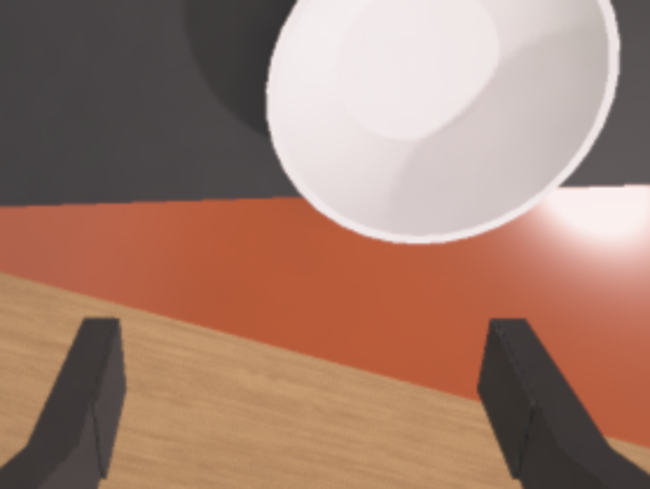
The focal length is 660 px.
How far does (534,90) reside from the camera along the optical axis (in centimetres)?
23.2

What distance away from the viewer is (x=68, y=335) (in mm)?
1277

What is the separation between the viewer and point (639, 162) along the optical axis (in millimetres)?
272

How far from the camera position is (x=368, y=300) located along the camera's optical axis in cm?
29.4

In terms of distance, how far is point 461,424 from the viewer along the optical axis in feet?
5.140

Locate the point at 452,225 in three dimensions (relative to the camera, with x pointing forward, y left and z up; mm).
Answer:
(238, -43, 8)

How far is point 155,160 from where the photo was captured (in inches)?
9.39

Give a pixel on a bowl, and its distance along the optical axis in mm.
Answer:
(443, 76), 233 mm

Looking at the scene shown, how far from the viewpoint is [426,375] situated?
323 mm

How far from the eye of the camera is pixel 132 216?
0.831ft
